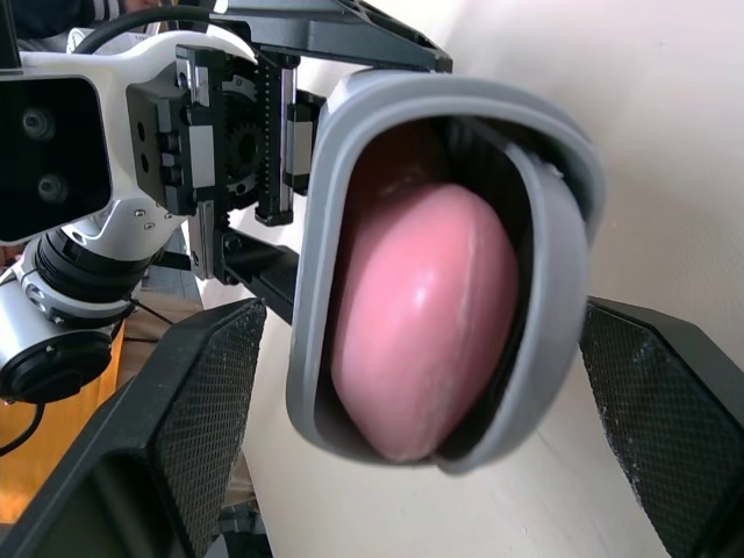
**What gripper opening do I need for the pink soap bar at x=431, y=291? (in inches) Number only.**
1.0

